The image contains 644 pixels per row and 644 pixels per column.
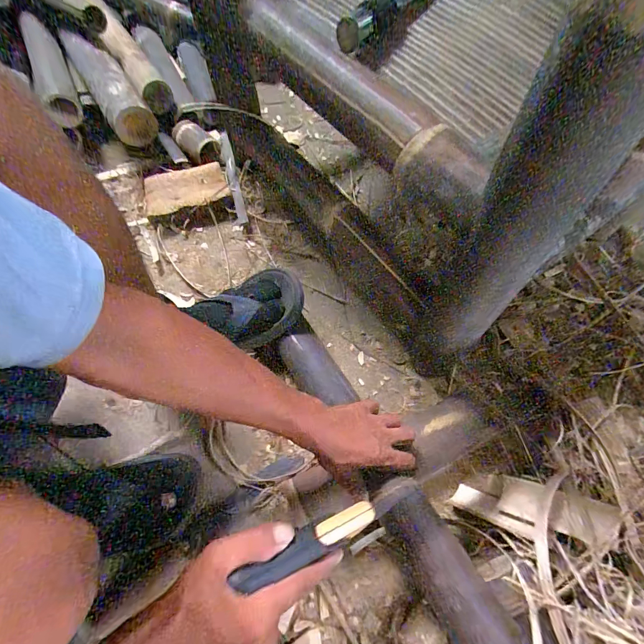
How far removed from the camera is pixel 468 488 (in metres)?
0.51

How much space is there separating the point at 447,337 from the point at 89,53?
0.86 meters

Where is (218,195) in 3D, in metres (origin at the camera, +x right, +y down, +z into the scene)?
(-0.209, -0.256, 0.729)

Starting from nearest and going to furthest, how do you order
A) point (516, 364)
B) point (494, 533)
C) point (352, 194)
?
point (494, 533) < point (516, 364) < point (352, 194)

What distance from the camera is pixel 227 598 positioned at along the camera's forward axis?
27.4 cm

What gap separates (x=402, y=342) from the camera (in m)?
0.62

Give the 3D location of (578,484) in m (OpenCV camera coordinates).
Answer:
(0.335, 0.212, 0.468)

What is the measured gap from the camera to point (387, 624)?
457 millimetres

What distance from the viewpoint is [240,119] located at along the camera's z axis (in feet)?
2.71

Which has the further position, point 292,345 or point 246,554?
point 292,345

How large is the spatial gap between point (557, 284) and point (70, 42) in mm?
1058

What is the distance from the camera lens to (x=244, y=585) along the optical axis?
278 millimetres

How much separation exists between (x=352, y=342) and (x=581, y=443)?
357 millimetres

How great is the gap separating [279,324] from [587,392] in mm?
481

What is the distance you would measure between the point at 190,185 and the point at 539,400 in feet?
2.45

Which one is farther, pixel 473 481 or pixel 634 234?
pixel 634 234

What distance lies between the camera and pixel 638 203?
2.288ft

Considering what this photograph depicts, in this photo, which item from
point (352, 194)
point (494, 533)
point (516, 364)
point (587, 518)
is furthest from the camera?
point (352, 194)

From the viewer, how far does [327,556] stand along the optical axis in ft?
1.02

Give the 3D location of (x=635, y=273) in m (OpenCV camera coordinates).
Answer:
(0.574, -0.090, 0.657)

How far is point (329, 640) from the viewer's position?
0.45 meters

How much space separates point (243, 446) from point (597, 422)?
0.52m

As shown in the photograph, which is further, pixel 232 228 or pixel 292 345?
pixel 232 228
